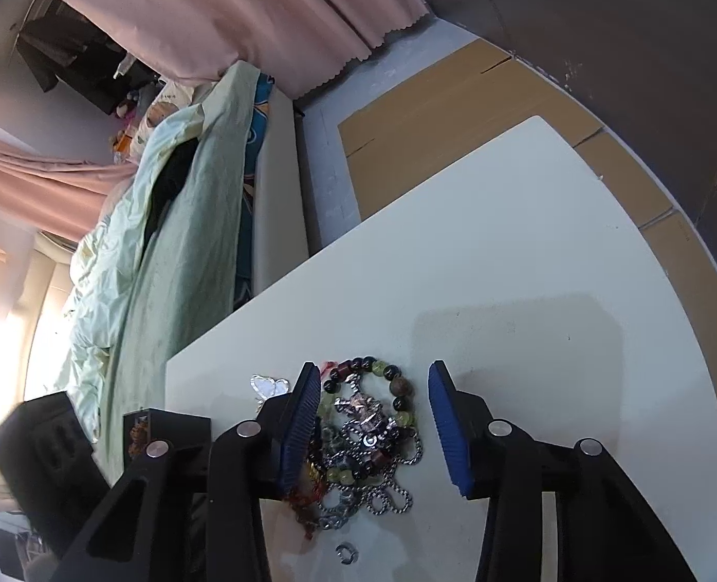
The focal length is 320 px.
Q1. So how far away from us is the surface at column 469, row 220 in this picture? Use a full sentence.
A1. The camera sees the surface at column 469, row 220 at a depth of 15.5 cm.

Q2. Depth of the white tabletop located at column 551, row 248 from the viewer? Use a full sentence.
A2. The range from the camera to the white tabletop located at column 551, row 248 is 12.3 cm.

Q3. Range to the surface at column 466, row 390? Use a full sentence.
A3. The camera is separated from the surface at column 466, row 390 by 13.1 cm.

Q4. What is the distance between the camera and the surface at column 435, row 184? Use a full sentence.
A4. From the viewpoint of this photo, the surface at column 435, row 184 is 17.6 cm away.

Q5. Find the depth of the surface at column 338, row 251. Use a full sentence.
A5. In this image, the depth of the surface at column 338, row 251 is roughly 21.1 cm.

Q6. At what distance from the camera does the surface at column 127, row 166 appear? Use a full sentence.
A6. The surface at column 127, row 166 lies at roughly 139.9 cm from the camera.

